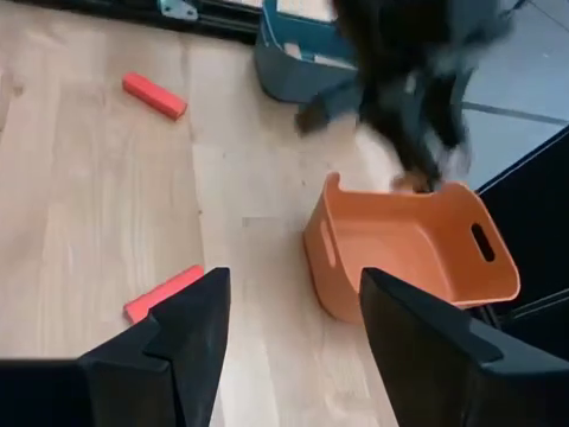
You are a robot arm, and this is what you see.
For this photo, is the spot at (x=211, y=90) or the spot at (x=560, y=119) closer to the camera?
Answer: the spot at (x=211, y=90)
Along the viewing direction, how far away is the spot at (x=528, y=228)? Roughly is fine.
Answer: 142 centimeters
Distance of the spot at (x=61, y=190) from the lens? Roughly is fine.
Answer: 35 centimeters
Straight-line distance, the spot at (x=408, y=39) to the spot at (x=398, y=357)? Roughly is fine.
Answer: 25 centimeters
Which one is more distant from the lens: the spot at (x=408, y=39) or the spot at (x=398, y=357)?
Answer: the spot at (x=408, y=39)
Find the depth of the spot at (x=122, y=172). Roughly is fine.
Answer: 39 centimeters
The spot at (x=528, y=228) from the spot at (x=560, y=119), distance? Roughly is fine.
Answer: 198 centimeters
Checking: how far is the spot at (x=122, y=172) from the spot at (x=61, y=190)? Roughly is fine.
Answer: 6 centimeters
